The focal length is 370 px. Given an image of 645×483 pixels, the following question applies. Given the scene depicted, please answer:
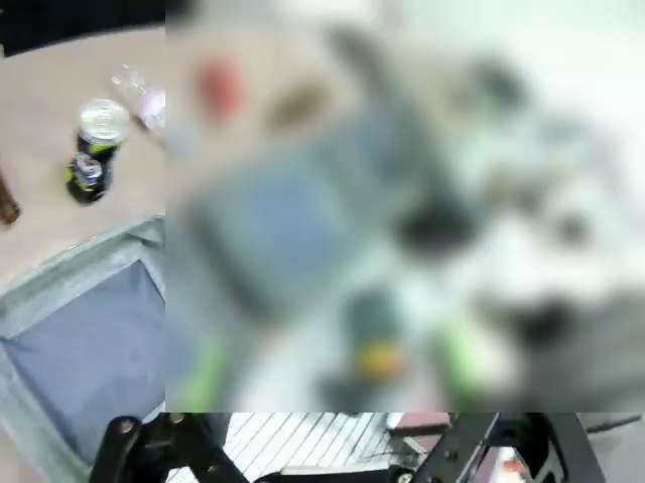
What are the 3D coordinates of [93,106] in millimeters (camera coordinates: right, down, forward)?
(-232, -143, 299)

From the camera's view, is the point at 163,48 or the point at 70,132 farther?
the point at 163,48

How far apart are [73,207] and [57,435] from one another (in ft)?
0.87

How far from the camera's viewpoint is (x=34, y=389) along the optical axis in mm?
269

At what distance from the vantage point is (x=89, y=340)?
0.34 m

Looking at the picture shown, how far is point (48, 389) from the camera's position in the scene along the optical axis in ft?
0.93

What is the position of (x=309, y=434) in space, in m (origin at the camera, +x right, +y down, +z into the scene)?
(-0.026, 0.370, 0.658)

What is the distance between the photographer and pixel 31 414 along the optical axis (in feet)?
0.82

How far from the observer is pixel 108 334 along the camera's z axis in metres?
0.35

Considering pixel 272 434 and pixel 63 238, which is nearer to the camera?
pixel 63 238

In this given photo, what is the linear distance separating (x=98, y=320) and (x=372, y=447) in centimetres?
65.8

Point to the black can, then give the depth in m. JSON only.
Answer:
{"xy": [96, 151], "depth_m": 0.310}

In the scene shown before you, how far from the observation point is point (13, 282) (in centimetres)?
23.6

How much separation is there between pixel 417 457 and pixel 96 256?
797 millimetres

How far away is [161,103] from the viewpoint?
50.6 cm

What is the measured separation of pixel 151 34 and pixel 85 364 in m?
0.55

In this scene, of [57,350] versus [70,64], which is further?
[70,64]

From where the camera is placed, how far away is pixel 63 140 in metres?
0.38
